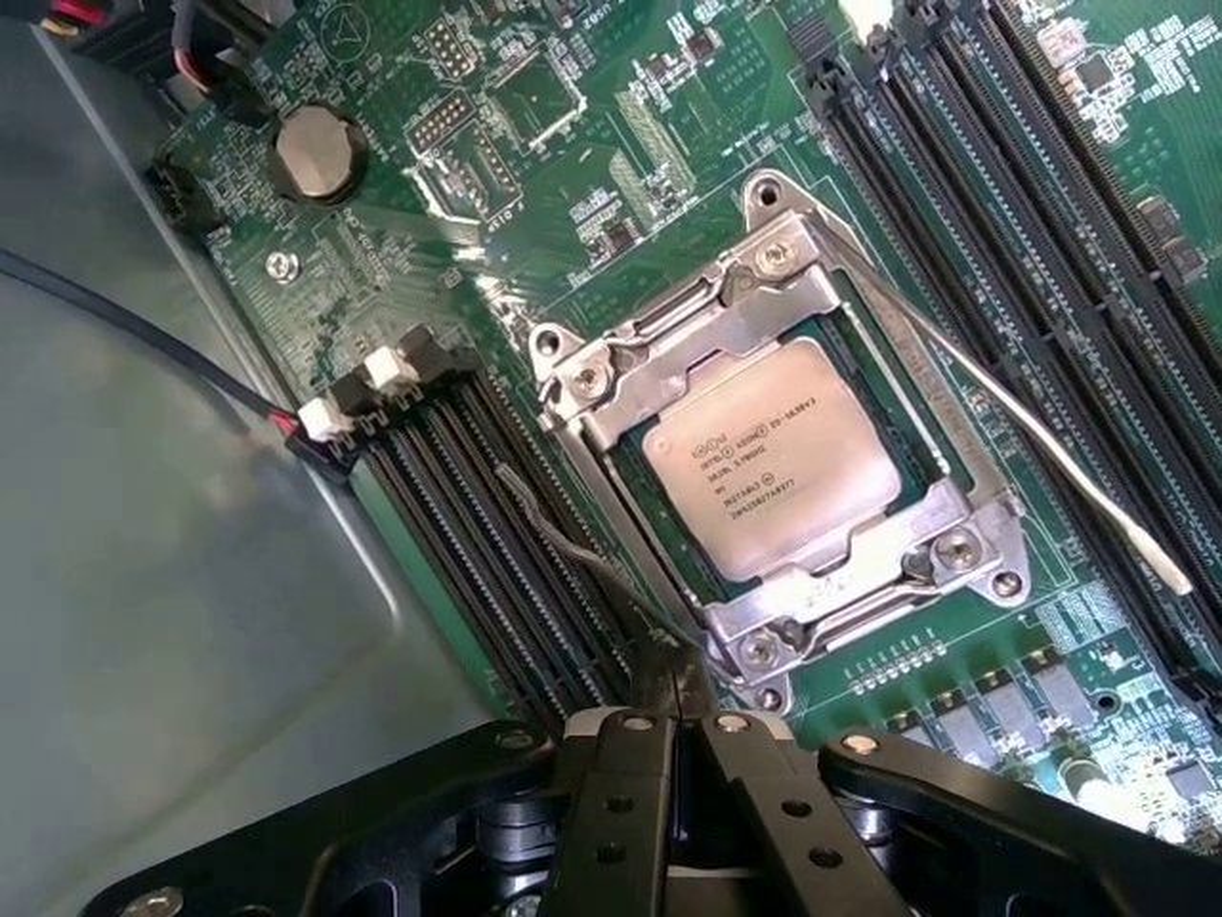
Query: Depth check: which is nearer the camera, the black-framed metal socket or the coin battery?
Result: the black-framed metal socket
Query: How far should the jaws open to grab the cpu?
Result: 1.7 inches
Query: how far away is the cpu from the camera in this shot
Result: 6.1 inches
